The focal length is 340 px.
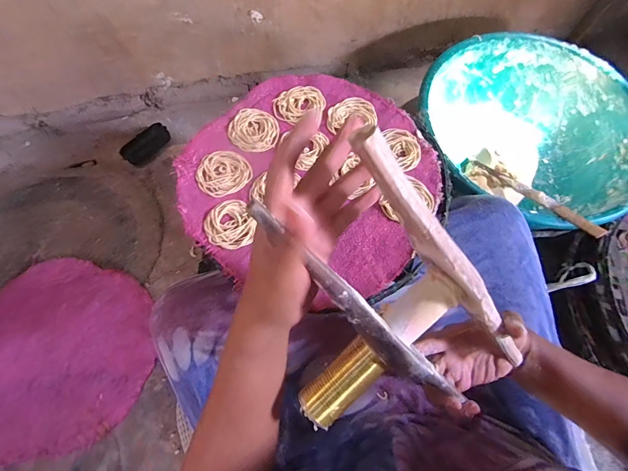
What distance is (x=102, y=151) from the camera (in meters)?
0.76

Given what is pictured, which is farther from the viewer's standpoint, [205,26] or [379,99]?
[205,26]

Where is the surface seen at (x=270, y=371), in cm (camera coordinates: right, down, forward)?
(-3.5, 10.9, 27.8)

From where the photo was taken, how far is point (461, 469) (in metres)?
0.32

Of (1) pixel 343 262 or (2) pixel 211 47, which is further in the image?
(2) pixel 211 47

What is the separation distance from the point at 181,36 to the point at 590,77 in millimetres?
842

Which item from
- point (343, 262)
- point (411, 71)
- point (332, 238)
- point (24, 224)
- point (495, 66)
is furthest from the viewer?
point (411, 71)

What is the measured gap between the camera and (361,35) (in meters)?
0.76

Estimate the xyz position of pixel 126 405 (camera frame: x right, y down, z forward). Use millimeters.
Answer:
(-319, 289, 590)

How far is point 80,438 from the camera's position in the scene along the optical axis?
570 millimetres

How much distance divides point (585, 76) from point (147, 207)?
972mm

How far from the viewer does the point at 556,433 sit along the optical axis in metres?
0.42

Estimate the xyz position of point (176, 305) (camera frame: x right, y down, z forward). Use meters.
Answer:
(-0.178, 0.090, 0.445)

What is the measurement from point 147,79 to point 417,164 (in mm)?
608

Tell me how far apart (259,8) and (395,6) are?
0.964ft

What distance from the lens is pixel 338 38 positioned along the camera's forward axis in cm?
75.2

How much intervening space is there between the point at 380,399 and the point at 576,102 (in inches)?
30.22

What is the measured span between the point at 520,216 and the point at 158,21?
71.0 centimetres

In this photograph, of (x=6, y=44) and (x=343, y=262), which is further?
(x=6, y=44)

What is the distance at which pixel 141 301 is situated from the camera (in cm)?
66.2

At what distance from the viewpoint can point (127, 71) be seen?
69.5cm

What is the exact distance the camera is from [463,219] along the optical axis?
1.603 ft

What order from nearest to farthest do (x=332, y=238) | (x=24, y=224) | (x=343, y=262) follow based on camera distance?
(x=332, y=238) < (x=343, y=262) < (x=24, y=224)
